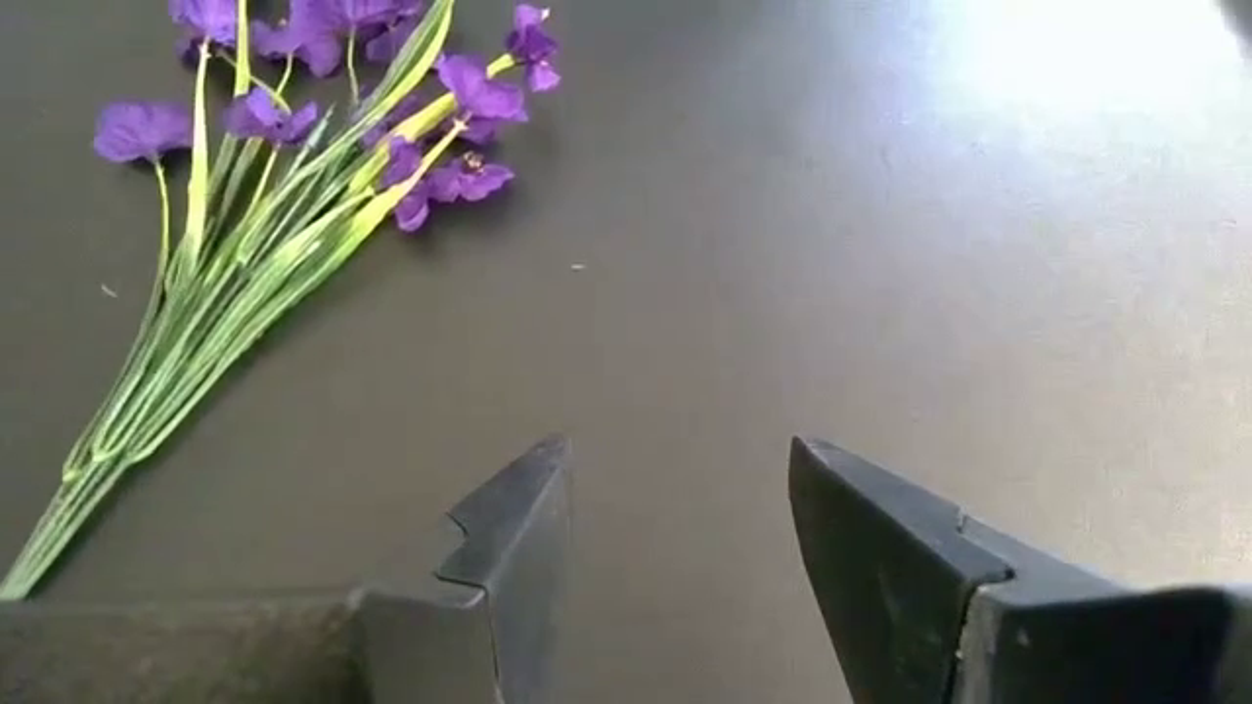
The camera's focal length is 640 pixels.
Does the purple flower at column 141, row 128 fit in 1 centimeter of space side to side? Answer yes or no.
no
